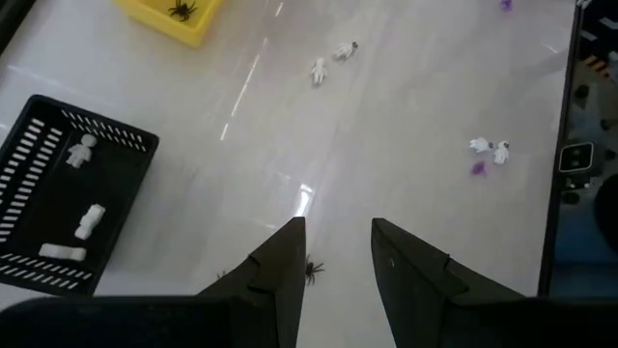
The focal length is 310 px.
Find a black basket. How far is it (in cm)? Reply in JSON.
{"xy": [68, 193], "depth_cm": 30.9}
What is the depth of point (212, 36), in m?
0.378
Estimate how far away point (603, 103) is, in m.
1.557
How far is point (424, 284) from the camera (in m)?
0.067
